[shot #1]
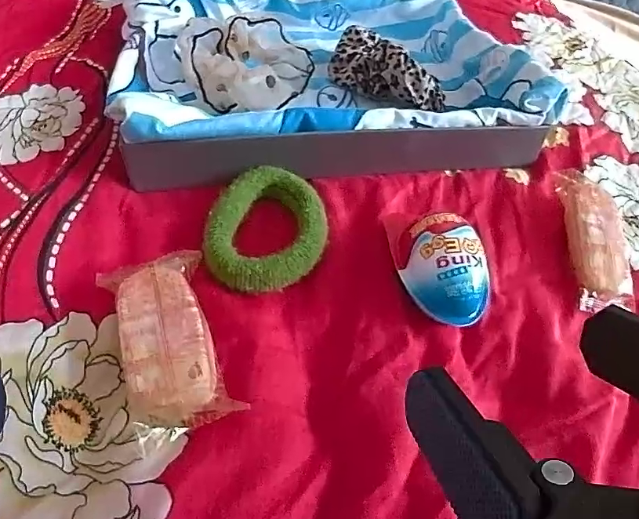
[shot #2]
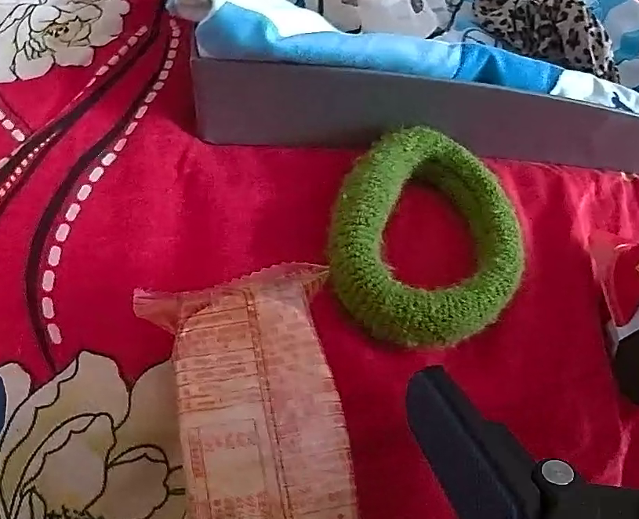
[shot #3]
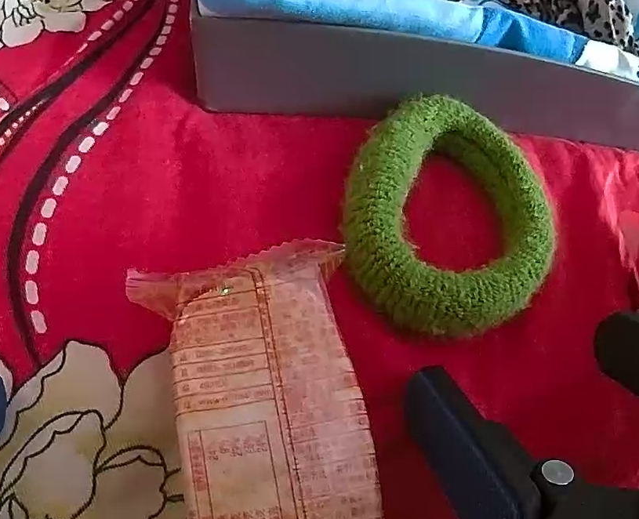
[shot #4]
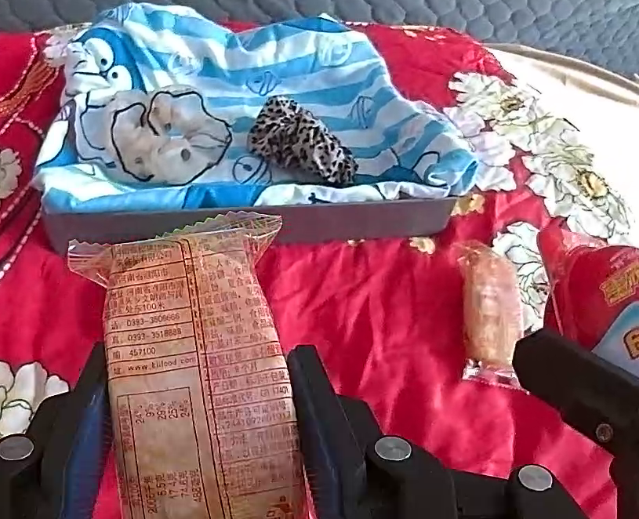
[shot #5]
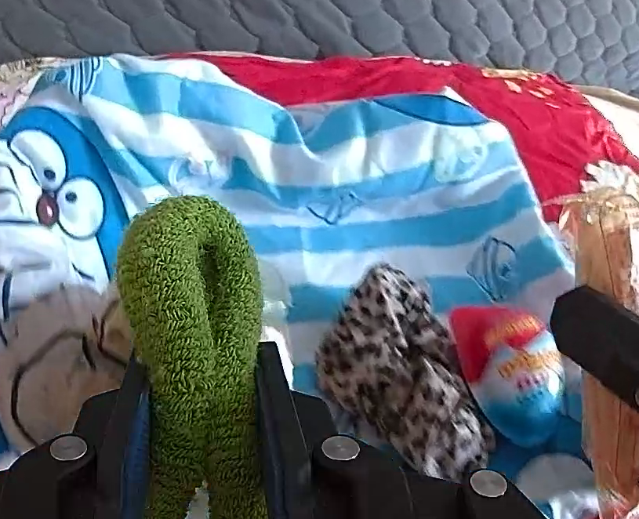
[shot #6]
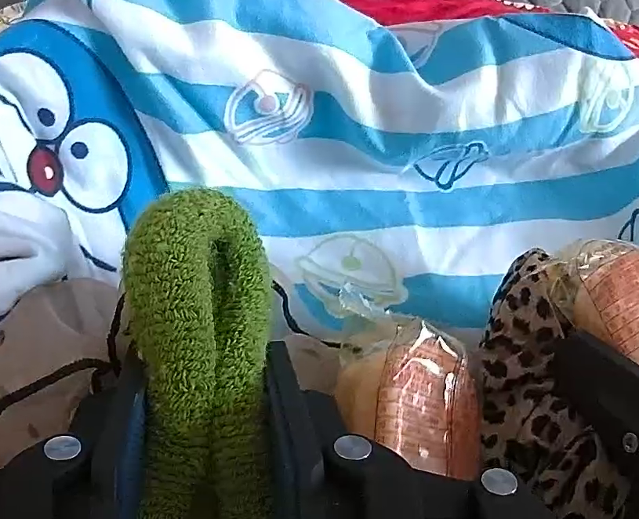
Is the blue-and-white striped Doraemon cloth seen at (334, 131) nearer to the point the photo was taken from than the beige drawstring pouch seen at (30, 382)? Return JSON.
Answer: {"value": false}
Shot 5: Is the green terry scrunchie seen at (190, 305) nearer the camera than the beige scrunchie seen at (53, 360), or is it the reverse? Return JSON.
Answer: {"value": "green terry scrunchie"}
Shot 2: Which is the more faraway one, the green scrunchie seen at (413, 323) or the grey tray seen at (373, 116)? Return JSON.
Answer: {"value": "grey tray"}
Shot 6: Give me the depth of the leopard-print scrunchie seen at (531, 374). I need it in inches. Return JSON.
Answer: {"value_in": 5.1}
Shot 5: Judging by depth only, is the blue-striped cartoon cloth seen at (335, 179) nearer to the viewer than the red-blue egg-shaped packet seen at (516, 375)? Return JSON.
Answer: {"value": false}
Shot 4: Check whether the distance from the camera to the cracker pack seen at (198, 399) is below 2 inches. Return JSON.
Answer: {"value": false}
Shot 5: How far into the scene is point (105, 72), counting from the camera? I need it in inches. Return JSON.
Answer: {"value_in": 8.2}
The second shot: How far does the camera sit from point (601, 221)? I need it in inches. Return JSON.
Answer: {"value_in": 7.7}
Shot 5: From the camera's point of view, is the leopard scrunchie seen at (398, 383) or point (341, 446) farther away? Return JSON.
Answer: {"value": "leopard scrunchie seen at (398, 383)"}
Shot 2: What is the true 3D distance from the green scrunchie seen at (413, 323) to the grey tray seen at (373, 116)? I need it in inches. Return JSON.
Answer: {"value_in": 3.2}
